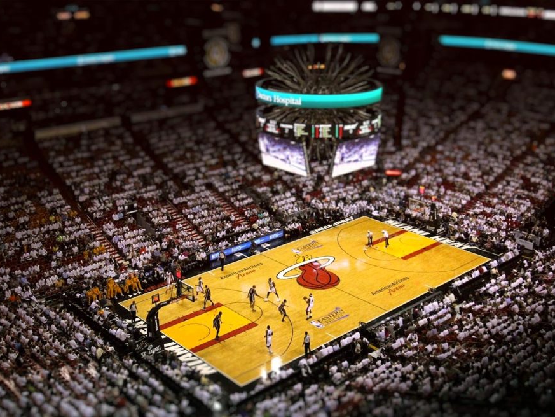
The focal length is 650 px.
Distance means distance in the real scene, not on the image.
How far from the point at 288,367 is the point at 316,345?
1976 millimetres

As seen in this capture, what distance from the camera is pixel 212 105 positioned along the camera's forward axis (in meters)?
56.5

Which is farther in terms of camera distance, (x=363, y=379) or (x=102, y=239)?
(x=102, y=239)

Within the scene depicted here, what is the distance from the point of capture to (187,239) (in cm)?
3699

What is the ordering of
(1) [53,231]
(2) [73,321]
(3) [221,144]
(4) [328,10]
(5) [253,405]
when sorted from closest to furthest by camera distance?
(5) [253,405] → (2) [73,321] → (1) [53,231] → (3) [221,144] → (4) [328,10]

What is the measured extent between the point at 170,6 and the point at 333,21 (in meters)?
17.4

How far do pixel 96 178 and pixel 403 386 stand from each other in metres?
27.1

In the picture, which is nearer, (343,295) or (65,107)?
(343,295)

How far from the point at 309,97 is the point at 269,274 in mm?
10875

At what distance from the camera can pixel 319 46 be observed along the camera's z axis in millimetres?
58099

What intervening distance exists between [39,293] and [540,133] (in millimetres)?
39319

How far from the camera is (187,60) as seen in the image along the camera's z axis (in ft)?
184

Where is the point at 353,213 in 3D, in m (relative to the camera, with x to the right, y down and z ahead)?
(4.86, 0.33, 41.98)

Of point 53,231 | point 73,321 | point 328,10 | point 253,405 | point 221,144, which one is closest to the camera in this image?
point 253,405

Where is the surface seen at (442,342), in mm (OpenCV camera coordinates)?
(6809, 5525, 26916)

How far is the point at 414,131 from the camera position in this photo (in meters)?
54.1

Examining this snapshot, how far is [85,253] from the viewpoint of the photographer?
34.7m

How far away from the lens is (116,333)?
93.8 feet

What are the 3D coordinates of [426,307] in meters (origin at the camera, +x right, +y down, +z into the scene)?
(6.78, 4.49, 29.79)

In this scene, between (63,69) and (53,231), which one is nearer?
(53,231)

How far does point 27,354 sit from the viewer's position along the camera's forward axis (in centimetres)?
2606

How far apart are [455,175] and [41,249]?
90.7 feet

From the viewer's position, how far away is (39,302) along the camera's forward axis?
3112 centimetres
